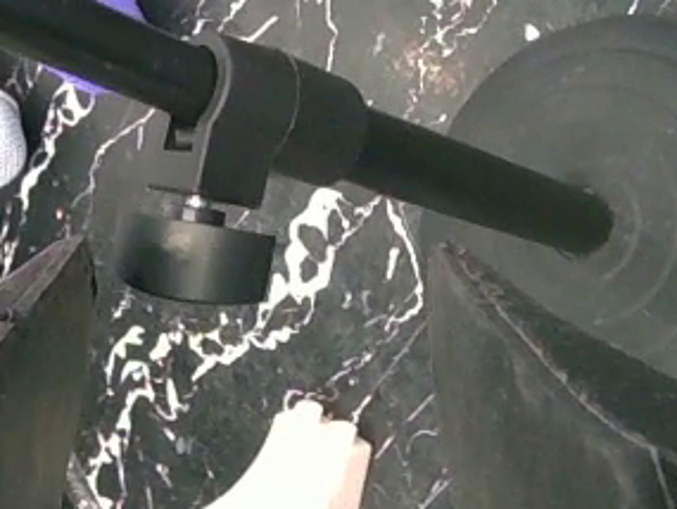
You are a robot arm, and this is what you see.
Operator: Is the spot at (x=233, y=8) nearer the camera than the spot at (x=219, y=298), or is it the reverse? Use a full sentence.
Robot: When the spot at (x=233, y=8) and the spot at (x=219, y=298) are compared by distance to the camera, the closer is the spot at (x=219, y=298).
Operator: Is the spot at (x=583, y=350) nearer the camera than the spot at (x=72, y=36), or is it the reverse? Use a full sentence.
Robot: When the spot at (x=583, y=350) and the spot at (x=72, y=36) are compared by distance to the camera, the closer is the spot at (x=583, y=350).
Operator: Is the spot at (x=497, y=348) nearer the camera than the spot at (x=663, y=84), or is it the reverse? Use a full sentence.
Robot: When the spot at (x=497, y=348) and the spot at (x=663, y=84) are compared by distance to the camera, the closer is the spot at (x=497, y=348).
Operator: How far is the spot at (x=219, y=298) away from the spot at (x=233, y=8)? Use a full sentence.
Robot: As the crow flies, the spot at (x=219, y=298) to the spot at (x=233, y=8) is 0.233 m.
